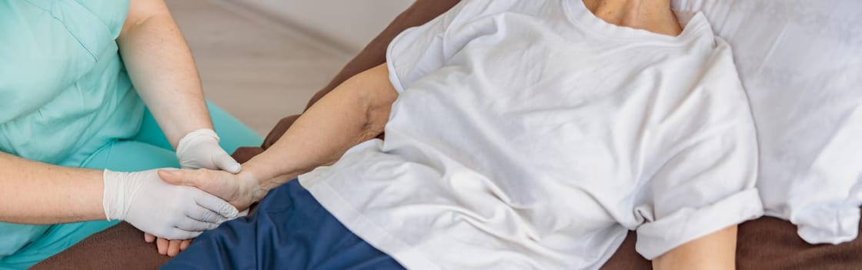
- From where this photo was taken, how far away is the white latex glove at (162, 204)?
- 66.6 inches.
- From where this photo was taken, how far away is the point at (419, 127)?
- 67.0 inches.
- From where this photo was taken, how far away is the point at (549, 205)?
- 62.0 inches.
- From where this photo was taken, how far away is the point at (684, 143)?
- 60.4 inches.
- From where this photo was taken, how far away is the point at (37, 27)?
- 65.0 inches.
